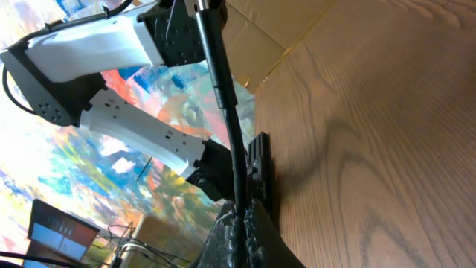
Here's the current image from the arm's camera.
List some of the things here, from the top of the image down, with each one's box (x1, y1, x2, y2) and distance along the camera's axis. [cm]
- colorful abstract painting: [0, 0, 254, 253]; 138.5 cm
- cardboard box: [222, 4, 285, 93]; 90.1 cm

